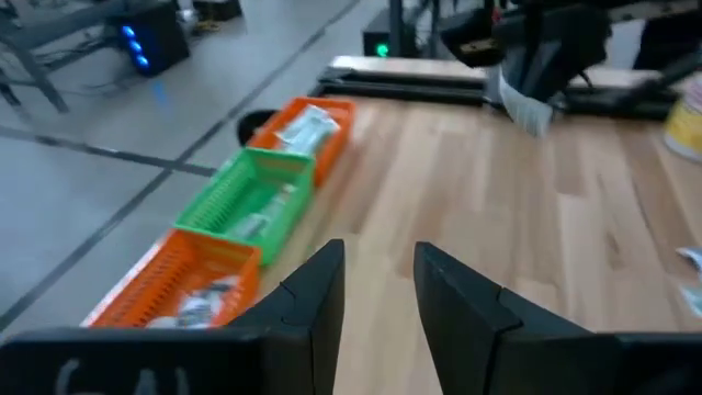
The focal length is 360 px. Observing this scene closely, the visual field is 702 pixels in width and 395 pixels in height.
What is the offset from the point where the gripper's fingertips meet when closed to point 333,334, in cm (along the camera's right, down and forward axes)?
(-1.4, 1.1, -2.9)

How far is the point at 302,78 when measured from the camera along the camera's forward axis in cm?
276.2

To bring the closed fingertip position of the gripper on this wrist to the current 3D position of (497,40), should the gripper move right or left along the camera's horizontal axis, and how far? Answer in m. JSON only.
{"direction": "right", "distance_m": 0.108}

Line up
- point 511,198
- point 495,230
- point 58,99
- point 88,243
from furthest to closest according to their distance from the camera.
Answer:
1. point 58,99
2. point 88,243
3. point 511,198
4. point 495,230

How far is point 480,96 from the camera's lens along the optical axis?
61.0 centimetres

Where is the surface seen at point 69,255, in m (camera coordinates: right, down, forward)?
(-1.301, 0.251, 1.613)

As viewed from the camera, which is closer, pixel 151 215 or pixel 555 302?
pixel 555 302

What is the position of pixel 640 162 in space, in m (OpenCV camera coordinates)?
(0.387, -0.050, 0.473)

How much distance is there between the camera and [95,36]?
315.9cm

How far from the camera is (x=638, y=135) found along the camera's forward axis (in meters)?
0.52

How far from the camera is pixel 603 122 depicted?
0.55m

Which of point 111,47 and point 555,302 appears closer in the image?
point 555,302

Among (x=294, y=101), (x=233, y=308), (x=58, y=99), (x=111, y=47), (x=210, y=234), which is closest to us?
(x=233, y=308)

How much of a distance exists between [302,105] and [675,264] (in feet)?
1.68

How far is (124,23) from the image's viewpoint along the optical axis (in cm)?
278.7

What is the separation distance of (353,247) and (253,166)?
188mm

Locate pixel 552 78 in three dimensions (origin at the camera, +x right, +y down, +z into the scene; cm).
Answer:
(14.7, -9.0, 26.0)

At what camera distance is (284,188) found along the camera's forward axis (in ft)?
1.60

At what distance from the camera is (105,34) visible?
9.958 feet

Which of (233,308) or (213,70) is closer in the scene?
(233,308)

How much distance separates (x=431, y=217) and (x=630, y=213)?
0.23 metres

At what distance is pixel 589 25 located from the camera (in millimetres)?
242

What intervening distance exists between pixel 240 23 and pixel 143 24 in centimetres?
126.0

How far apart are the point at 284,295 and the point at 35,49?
387.9cm

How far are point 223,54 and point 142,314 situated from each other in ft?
11.32

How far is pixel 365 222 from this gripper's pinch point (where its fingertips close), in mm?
333

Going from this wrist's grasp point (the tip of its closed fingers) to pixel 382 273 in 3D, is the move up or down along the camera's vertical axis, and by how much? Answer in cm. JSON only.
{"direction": "down", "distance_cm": 6.0}
